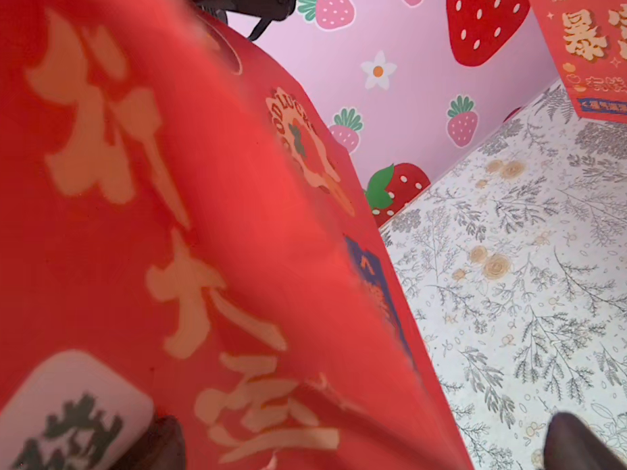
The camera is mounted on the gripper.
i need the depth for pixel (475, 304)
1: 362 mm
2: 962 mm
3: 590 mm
3
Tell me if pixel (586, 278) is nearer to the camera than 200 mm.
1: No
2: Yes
1
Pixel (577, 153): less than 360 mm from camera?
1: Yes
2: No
2
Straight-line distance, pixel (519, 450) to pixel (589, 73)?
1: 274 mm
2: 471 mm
2
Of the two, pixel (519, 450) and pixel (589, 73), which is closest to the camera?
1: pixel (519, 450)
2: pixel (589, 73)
1
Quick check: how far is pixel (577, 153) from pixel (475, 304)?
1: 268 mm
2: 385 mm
1
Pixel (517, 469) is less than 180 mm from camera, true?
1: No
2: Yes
1
